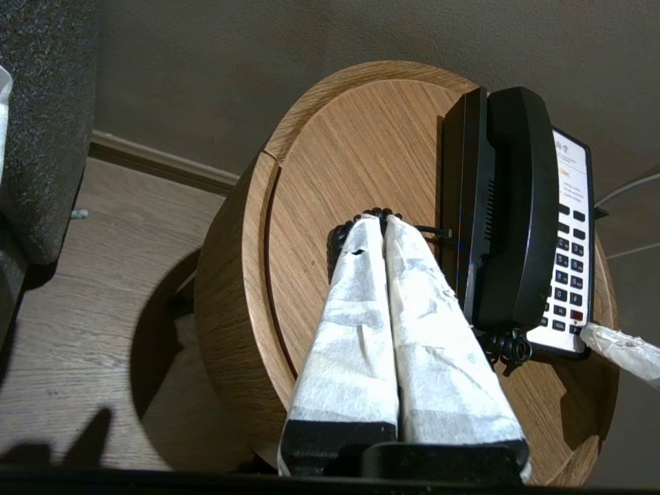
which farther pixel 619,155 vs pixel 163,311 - Pixel 163,311
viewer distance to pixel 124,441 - 30.3 in
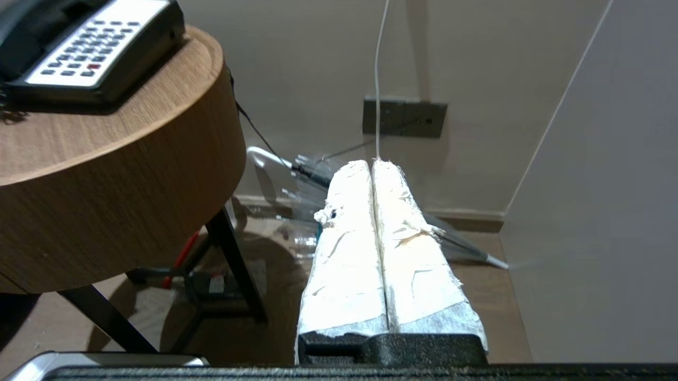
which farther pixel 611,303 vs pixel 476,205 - Pixel 476,205
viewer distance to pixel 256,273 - 35.0 in
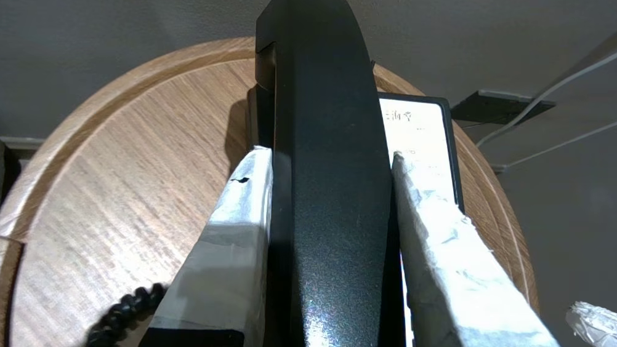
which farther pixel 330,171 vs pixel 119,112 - Pixel 119,112
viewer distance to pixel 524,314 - 3.2 in
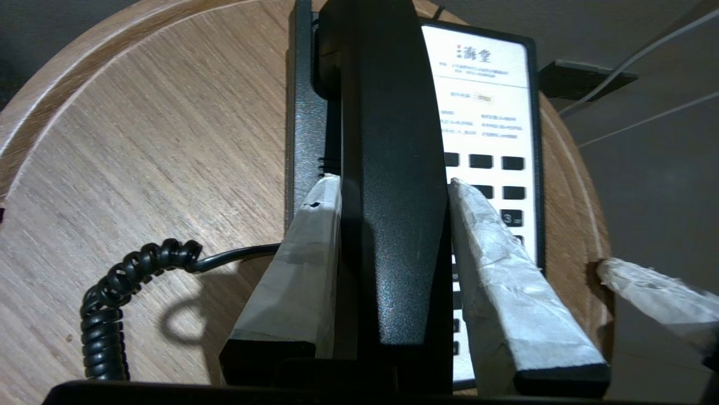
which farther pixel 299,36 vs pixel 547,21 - Pixel 547,21
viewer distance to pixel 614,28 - 19.1 in
